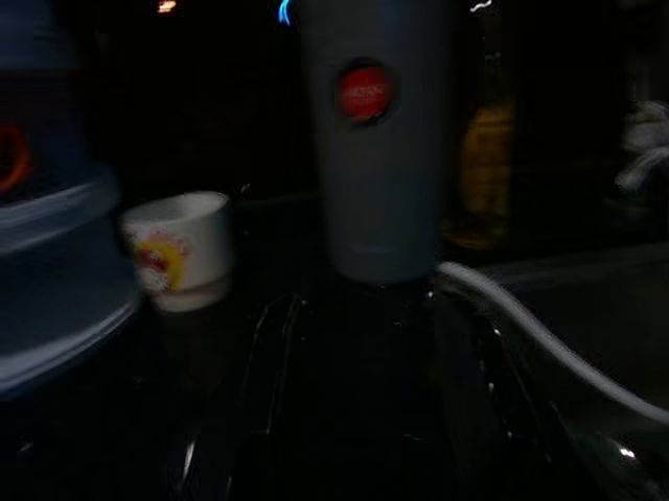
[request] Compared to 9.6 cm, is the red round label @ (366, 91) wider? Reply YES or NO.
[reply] NO
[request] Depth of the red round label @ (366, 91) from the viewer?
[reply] 33.0 cm
